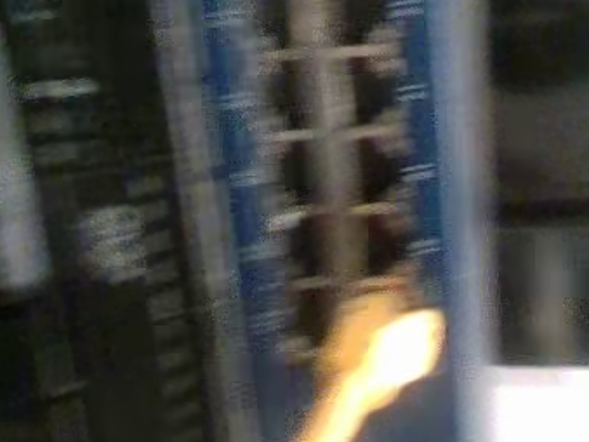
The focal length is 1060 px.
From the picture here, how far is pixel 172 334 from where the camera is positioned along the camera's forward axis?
201mm

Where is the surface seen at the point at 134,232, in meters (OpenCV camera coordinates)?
(-0.029, 0.002, 0.196)

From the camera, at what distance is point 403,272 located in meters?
0.200

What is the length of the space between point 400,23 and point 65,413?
0.098 meters

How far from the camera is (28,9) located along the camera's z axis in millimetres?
186

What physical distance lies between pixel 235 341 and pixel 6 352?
0.044 m

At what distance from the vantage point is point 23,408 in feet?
0.680

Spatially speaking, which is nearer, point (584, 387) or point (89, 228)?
point (89, 228)

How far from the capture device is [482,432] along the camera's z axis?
0.679ft

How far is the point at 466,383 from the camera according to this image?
0.201 metres

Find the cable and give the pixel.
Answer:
[330,420]

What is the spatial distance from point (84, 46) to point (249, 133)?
0.107 ft

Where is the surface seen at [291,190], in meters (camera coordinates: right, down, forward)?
(-0.001, -0.006, 0.199)

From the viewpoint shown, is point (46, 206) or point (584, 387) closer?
point (46, 206)

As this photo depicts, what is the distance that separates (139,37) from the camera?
18.7cm

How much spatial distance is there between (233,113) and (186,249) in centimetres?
2.6

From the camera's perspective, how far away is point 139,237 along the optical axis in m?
0.196

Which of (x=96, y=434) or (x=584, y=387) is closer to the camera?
(x=96, y=434)
